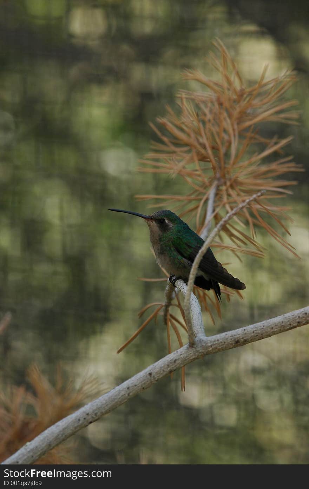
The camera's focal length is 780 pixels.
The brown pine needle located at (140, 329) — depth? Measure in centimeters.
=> ~43.5 centimeters
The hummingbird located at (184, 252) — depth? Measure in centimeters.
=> ~49.8 centimeters
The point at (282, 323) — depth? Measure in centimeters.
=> ~35.7 centimeters
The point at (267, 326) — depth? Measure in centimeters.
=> ~35.7 centimeters
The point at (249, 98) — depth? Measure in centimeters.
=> ~52.1 centimeters
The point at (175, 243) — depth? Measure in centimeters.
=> ~50.0 centimeters
